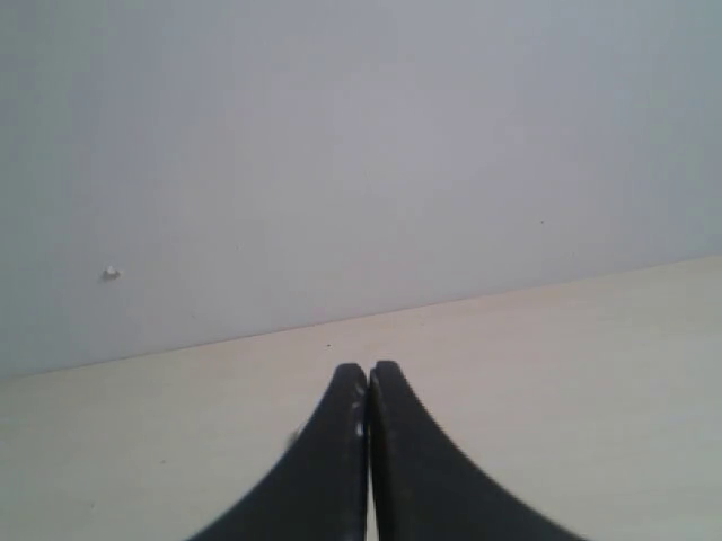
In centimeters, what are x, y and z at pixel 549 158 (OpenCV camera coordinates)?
(21.1, -10.1, 61.7)

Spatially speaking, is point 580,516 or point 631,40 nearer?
point 580,516

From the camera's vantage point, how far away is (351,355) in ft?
2.075

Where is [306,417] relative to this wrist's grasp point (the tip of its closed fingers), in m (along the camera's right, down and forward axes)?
(-0.053, 0.130, 0.421)

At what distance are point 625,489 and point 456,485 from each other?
1.207 feet

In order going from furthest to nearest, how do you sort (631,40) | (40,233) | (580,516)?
1. (40,233)
2. (631,40)
3. (580,516)

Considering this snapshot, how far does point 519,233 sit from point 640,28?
0.240 metres

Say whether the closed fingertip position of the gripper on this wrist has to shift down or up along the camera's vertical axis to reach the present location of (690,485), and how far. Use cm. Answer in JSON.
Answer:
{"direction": "down", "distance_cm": 12.1}

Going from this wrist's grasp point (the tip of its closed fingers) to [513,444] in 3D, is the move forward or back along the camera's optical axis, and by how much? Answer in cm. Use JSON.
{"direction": "forward", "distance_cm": 32.1}

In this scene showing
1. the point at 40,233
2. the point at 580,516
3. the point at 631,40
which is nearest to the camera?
the point at 580,516

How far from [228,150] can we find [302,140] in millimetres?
91

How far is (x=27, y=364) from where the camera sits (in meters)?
0.807

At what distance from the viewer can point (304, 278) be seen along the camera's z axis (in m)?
0.706

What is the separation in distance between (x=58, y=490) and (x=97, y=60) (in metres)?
0.455

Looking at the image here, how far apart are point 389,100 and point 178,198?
11.27 inches

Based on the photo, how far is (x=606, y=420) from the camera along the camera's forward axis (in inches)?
17.33

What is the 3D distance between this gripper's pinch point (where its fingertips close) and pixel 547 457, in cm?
35.3

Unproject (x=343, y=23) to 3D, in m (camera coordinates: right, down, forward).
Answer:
(-0.016, -0.237, 0.586)

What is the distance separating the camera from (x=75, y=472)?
21.60 inches

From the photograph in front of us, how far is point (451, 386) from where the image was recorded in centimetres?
53.3

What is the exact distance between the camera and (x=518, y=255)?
2.173ft

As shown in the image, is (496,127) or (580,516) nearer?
(580,516)

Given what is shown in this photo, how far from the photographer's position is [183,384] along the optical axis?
2.185ft

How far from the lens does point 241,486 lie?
471 mm

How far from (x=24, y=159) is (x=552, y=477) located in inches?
26.93

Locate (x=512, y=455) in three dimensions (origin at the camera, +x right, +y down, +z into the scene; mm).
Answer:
(118, 159, 430)

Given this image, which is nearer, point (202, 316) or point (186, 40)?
point (186, 40)
